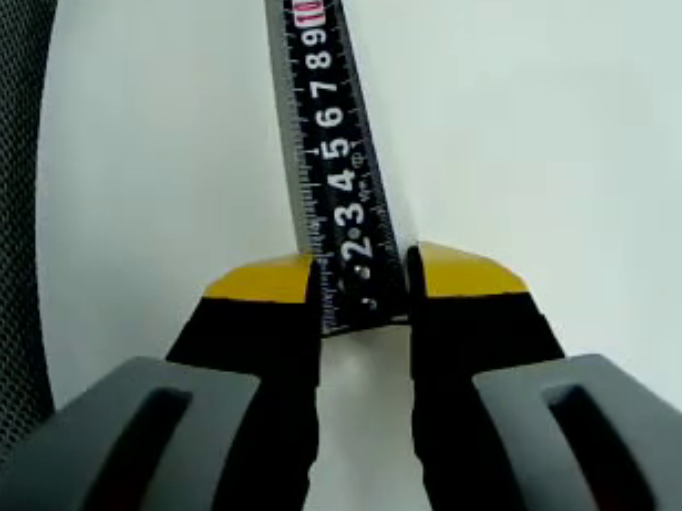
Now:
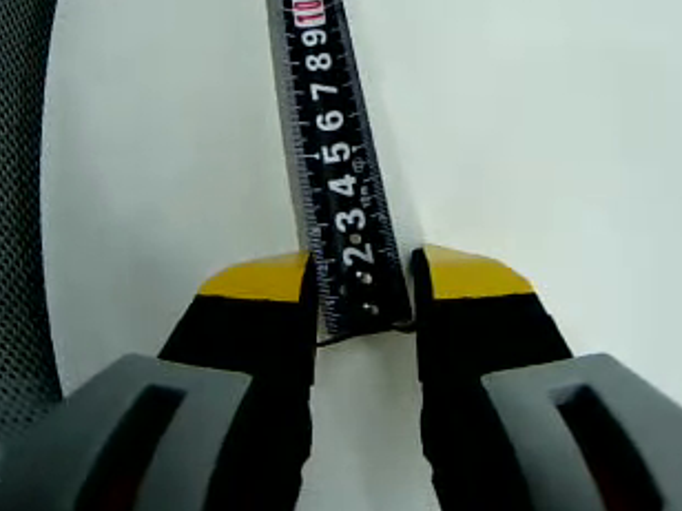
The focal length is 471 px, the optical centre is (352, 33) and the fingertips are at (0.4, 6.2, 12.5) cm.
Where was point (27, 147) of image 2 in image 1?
[22, 173]
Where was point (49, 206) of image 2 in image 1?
[43, 227]
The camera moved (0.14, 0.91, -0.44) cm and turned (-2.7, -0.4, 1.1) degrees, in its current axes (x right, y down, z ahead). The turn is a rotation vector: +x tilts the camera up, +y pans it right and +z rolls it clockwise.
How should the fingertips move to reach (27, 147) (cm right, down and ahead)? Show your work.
In image 1: (22, 173)
Lens distortion: too large to triangulate
Depth by eye: about 16.7 cm
Right of the camera: about -14.3 cm
Down from the camera: about 5.0 cm
Offset = (right, down, depth) - fingertips = (-14.3, 5.0, 16.7) - (0.4, 6.2, 12.5) = (-14.7, -1.2, 4.2) cm
Is that point where the fingertips would close? no
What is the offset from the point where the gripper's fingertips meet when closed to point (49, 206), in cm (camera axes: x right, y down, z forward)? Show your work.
In image 1: (43, 227)
Lens distortion: too large to triangulate
Depth by eye: about 14.0 cm
Right of the camera: about -11.2 cm
Down from the camera: about 6.4 cm
Offset = (right, down, depth) - fingertips = (-11.2, 6.4, 14.0) - (0.4, 6.2, 12.5) = (-11.6, 0.2, 1.5) cm
Is that point where the fingertips would close? no
